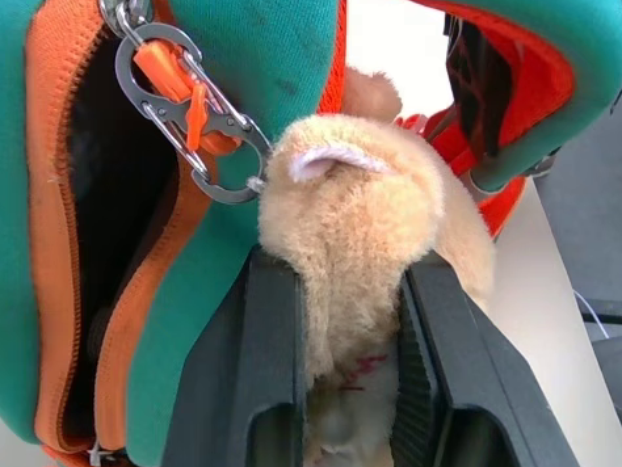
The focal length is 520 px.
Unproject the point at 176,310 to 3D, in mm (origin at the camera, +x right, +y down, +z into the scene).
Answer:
(-25, 15, 99)

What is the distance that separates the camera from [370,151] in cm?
7.8

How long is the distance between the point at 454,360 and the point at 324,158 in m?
0.032

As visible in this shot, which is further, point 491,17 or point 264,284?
point 491,17

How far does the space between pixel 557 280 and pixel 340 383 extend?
31.5 cm

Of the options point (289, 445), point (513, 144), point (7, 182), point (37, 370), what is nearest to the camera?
point (289, 445)

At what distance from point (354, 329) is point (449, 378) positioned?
1.7 centimetres

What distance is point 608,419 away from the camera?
11.87 inches

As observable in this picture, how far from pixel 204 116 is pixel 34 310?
0.177 ft

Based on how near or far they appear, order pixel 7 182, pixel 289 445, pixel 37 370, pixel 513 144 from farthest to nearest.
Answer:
pixel 513 144, pixel 37 370, pixel 7 182, pixel 289 445

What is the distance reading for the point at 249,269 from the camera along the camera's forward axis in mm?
74

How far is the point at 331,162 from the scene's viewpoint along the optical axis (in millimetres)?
76

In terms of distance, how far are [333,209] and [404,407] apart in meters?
0.029

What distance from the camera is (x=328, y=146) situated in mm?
74

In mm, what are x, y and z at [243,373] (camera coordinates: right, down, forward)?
(-8, 17, 62)

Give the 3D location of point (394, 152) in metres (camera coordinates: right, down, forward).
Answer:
(0.012, -0.012, 0.079)

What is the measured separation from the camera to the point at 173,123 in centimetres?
8.2

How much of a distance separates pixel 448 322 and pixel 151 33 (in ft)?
0.191

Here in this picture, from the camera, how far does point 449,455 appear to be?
6.6 cm

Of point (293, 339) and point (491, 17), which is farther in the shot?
point (491, 17)

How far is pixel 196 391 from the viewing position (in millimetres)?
62

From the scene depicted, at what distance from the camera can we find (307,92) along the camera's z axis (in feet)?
0.283

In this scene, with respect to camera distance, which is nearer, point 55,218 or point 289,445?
point 289,445
